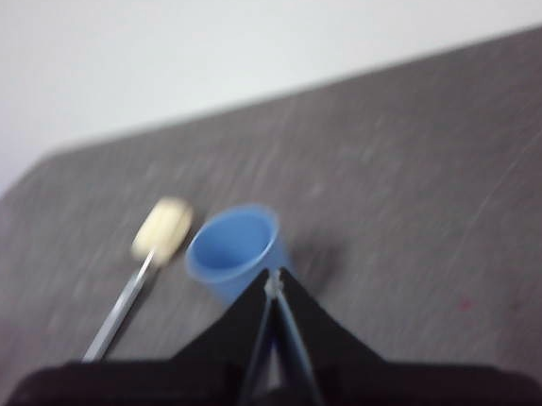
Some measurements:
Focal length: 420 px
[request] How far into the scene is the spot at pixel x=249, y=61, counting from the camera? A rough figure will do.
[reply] 800 mm
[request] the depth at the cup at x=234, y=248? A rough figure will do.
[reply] 401 mm
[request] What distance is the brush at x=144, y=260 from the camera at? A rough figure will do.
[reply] 576 mm
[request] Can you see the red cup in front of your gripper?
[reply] There is a cup in front of your gripper, but it is blue, not red.
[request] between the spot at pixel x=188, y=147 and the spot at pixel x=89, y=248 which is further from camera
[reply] The spot at pixel x=188, y=147
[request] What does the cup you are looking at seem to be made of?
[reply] It seems to be made of plastic.
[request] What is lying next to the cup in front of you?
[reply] A long-handled brush with a pale head
